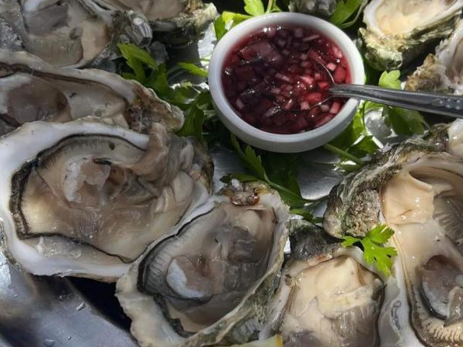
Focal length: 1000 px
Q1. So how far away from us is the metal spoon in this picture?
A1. 0.341 m

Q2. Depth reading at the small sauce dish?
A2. 0.364 m

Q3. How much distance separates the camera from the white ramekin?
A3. 0.354 m

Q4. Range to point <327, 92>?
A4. 0.362 m

